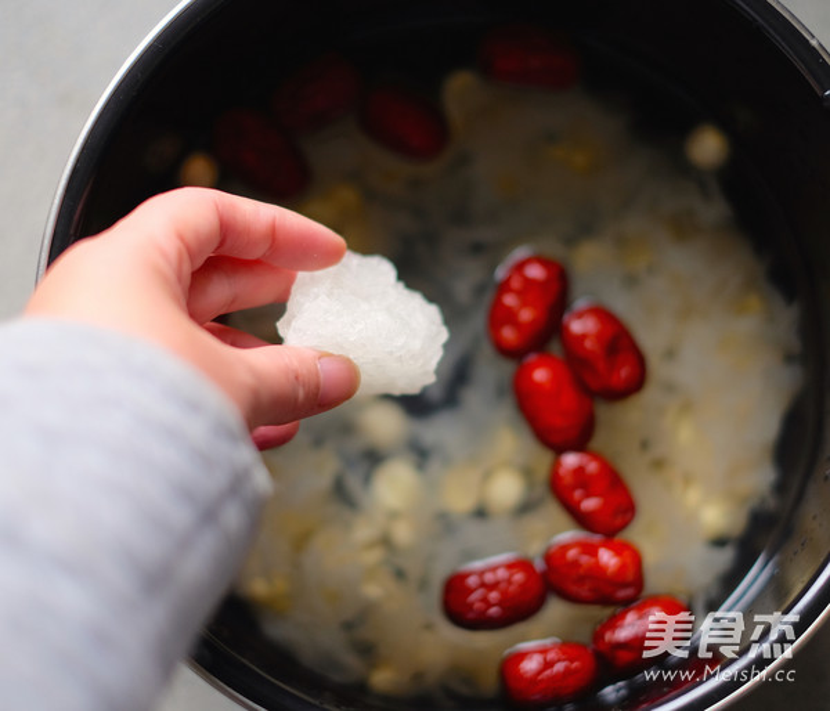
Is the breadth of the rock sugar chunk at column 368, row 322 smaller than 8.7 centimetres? yes
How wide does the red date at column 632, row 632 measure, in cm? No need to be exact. 2
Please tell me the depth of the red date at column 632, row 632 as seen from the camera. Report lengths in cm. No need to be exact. 37
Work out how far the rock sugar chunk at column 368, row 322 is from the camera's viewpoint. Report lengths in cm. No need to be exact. 33
